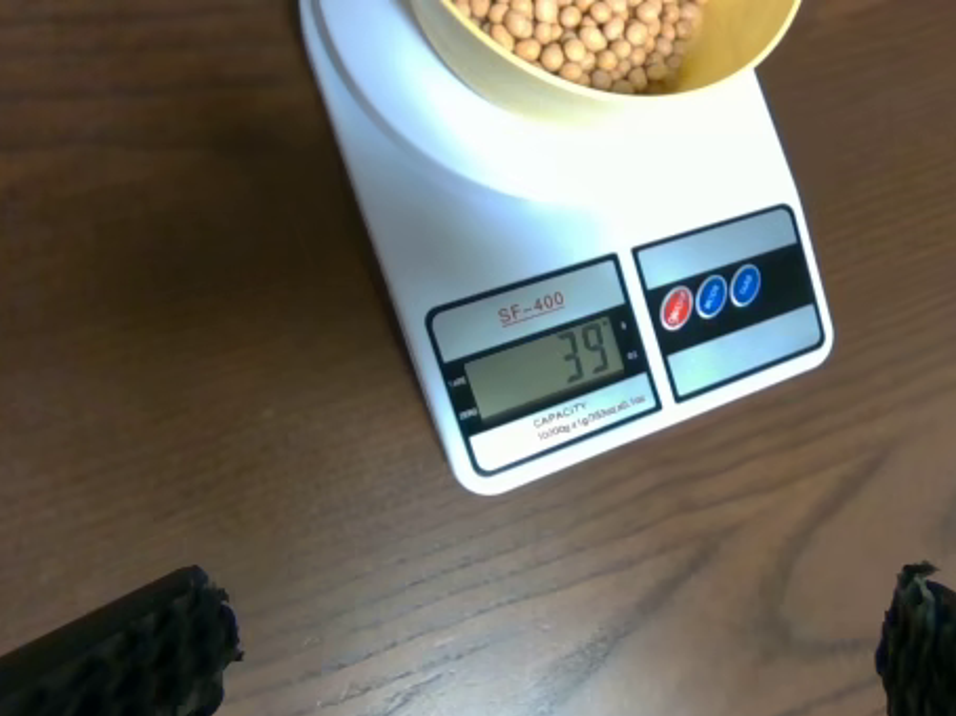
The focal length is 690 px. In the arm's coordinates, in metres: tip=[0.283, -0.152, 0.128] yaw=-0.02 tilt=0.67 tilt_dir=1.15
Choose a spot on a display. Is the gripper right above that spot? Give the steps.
Display: at (564, 360)
Where the gripper would land: (437, 539)
Gap right in the picture ~ 0.036 m
Gap up in the picture ~ 0.059 m
Picture right, in the arm's axes = (cos(yaw), sin(yaw)) = (cos(-0.02), sin(-0.02)) = (1.000, -0.020)
Picture up, in the arm's axes = (-sin(yaw), cos(yaw)) = (0.020, 1.000)
Move = gap right * picture right + gap up * picture up = 0.036 * (1.000, -0.020) + 0.059 * (0.020, 1.000) = (0.037, 0.058) m
New position = tip + move = (0.283, -0.152) + (0.037, 0.058) = (0.320, -0.094) m
Distance to move = sqrt(0.037**2 + 0.058**2) = 0.069 m
Lined up (within 0.02 m)? 0.069 >= 0.02, so no
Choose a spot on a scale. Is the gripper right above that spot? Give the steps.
Scale: at (595, 250)
Where the gripper would land: (437, 539)
Gap right in the picture ~ 0.045 m
Gap up in the picture ~ 0.095 m
Picture right, in the arm's axes = (cos(yaw), sin(yaw)) = (cos(-0.02), sin(-0.02)) = (1.000, -0.020)
Picture up, in the arm's axes = (-sin(yaw), cos(yaw)) = (0.020, 1.000)
Move = gap right * picture right + gap up * picture up = 0.045 * (1.000, -0.020) + 0.095 * (0.020, 1.000) = (0.047, 0.094) m
New position = tip + move = (0.283, -0.152) + (0.047, 0.094) = (0.330, -0.058) m
Distance to move = sqrt(0.047**2 + 0.094**2) = 0.105 m
Lined up (within 0.02 m)? 0.105 >= 0.02, so no
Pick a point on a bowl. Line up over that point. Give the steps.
Bowl: at (469, 51)
Where the gripper would land: (437, 539)
Gap right in the picture ~ -0.005 m (as if seen from straight overhead; perspective puts the point's pixel right of the landing spot)
Gap up in the picture ~ 0.125 m
Picture right, in the arm's axes = (cos(yaw), sin(yaw)) = (cos(-0.02), sin(-0.02)) = (1.000, -0.020)
Picture up, in the arm's axes = (-sin(yaw), cos(yaw)) = (0.020, 1.000)
Move = gap right * picture right + gap up * picture up = -0.005 * (1.000, -0.020) + 0.125 * (0.020, 1.000) = (-0.003, 0.125) m
New position = tip + move = (0.283, -0.152) + (-0.003, 0.125) = (0.280, -0.027) m
Distance to move = sqrt((-0.003)**2 + 0.125**2) = 0.125 m
Already lined up (within 0.02 m)? 0.125 >= 0.02, so no
